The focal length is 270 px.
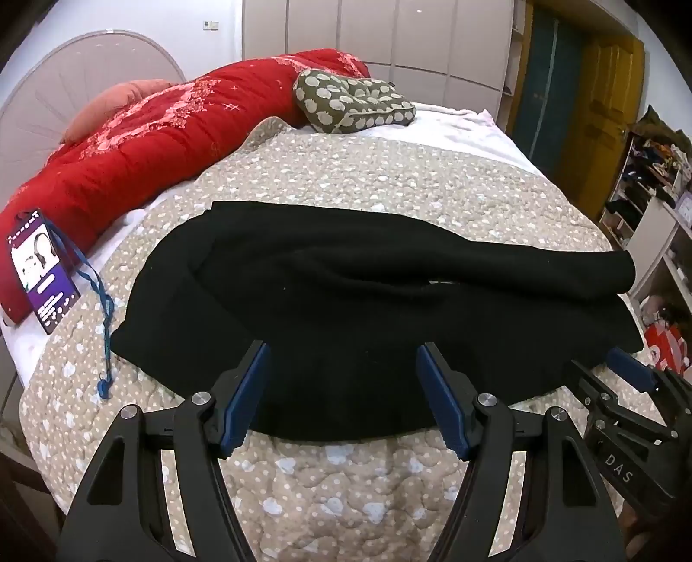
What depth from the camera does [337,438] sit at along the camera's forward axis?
146 millimetres

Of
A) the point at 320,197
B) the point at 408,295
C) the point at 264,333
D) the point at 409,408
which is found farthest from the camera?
the point at 320,197

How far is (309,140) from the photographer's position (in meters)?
0.518

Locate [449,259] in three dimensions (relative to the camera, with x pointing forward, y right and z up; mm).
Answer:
(229, 97, 22)

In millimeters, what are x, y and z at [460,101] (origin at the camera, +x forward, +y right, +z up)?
(1542, 901, 1389)

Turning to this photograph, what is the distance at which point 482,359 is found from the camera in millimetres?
182

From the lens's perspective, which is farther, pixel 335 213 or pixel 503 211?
pixel 503 211

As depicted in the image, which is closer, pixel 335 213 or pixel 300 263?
pixel 300 263

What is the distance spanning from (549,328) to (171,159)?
57.9 cm

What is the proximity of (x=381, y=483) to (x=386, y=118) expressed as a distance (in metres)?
0.835

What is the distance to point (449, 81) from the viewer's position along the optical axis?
1.448m

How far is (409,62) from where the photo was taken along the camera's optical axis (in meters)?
1.418

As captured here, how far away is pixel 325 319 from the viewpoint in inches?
7.69

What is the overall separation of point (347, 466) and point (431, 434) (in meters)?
0.061

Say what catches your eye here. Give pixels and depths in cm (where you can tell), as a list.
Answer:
- blue lanyard [107,308]
- red comforter [143,143]: 31.1 cm
- green dotted cushion [350,104]: 56.0 cm
- beige dotted quilt [337,489]: 12.7 cm

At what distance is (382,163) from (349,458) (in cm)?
44.5

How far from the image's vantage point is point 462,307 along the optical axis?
0.212 meters

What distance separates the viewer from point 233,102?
1.483ft
